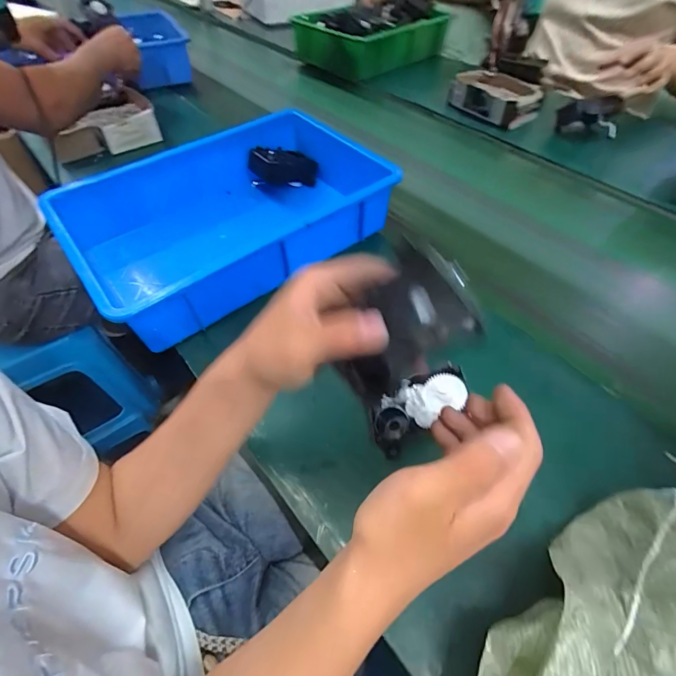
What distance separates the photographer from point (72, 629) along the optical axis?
25.9cm

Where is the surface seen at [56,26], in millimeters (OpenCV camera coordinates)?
(-644, -712, 850)

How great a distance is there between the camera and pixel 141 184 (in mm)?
549

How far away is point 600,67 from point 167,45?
1082 mm

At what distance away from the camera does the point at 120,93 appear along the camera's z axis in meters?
0.824

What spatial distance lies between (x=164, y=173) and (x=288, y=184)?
19.3cm

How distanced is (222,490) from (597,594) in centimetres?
35.6

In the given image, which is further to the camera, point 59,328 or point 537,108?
point 537,108

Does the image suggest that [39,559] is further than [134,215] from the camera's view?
No

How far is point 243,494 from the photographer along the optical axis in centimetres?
42.7

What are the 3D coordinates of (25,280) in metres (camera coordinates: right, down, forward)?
(-0.591, -0.110, 0.704)

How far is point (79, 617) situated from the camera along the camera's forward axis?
266mm

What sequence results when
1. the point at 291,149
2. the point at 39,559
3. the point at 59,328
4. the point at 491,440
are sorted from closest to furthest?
1. the point at 491,440
2. the point at 39,559
3. the point at 291,149
4. the point at 59,328

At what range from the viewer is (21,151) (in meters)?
0.915

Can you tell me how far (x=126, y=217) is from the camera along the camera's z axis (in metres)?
0.548

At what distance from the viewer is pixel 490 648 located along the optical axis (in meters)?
0.245

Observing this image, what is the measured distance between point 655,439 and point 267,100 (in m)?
1.034

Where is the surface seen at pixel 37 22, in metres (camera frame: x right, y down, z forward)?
(-0.679, -0.714, 0.841)

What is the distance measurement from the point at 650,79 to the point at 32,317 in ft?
4.344

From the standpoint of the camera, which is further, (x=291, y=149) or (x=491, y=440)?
(x=291, y=149)

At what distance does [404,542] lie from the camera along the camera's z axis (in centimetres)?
19.6

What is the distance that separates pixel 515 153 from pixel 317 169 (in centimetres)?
40.7

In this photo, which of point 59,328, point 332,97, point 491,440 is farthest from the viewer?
point 332,97
